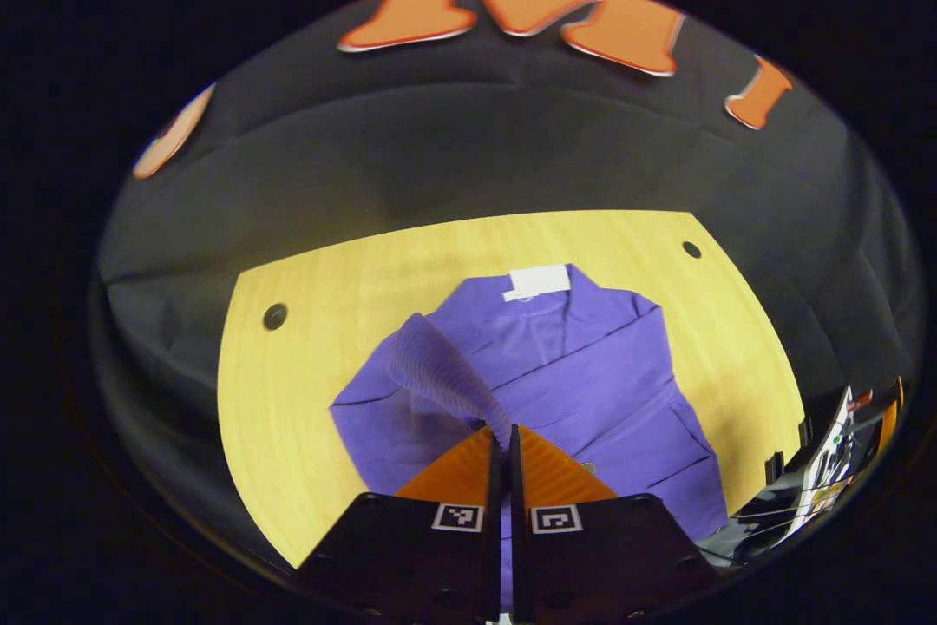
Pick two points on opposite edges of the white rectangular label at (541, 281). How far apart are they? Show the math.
Real size ≈ 9.6 cm
Opposite edges: (512, 285), (569, 278)
Size in the image = sqrt((569 - 512)^2 + (285 - 278)^2) = 57 px
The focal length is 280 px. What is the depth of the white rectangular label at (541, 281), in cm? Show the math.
Depth = focal length * real size / size in the image = 280 * 9.6 / 57 = 47.2 cm
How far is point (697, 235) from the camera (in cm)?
58.6
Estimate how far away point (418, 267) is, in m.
0.47
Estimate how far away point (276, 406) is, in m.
0.30
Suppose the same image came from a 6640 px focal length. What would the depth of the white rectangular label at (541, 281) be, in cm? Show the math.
Depth = focal length * real size / size in the image = 6640 * 9.6 / 57 = 1118.3 cm
